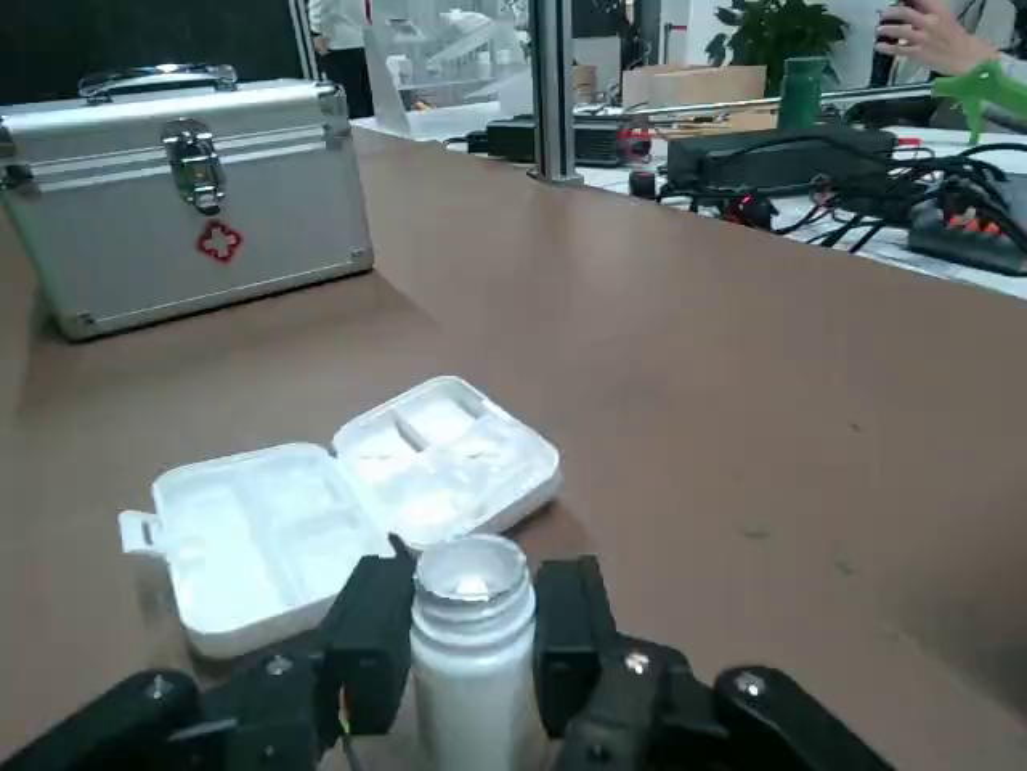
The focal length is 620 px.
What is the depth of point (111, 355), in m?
0.45
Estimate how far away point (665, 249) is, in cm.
57.1
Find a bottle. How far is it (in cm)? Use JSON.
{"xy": [472, 633], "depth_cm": 12.0}
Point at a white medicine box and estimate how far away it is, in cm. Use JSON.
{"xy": [262, 534], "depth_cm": 24.9}
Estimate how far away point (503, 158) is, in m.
1.03
